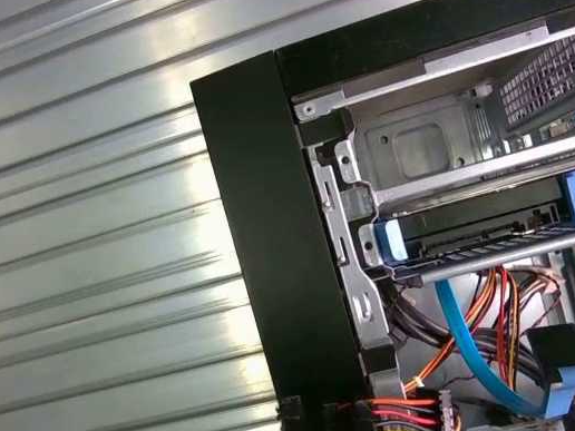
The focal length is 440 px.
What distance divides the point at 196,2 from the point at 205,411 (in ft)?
1.07

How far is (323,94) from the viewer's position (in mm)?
172

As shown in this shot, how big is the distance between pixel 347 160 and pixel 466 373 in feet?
0.72

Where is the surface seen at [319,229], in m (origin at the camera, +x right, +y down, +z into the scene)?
(0.012, 0.006, 0.167)

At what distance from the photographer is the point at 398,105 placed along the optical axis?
312 millimetres

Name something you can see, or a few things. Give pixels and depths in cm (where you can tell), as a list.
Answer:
- black power connector (447,422): 16.5 cm
- thin blue cable (471,352)
- disk (483,236): 17.9 cm

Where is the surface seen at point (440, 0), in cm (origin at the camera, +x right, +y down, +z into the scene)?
(5.5, -7.7, 16.1)

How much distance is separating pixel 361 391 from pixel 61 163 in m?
0.32

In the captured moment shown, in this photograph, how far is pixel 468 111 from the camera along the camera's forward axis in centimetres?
32.4

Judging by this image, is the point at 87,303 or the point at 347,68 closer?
the point at 347,68

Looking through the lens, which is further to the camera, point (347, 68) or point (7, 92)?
point (7, 92)

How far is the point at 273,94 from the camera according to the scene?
6.66 inches

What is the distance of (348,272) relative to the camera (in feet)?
0.56

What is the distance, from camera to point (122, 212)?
36.1cm

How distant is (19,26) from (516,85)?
0.38 meters

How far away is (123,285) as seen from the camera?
36.0 cm

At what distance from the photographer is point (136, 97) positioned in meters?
0.36
